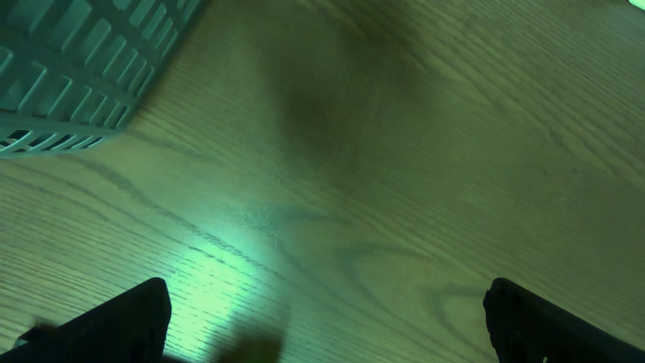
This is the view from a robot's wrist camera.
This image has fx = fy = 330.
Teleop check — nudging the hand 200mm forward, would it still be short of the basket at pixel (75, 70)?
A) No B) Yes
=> A)
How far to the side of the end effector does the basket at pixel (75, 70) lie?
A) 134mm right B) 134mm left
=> B)
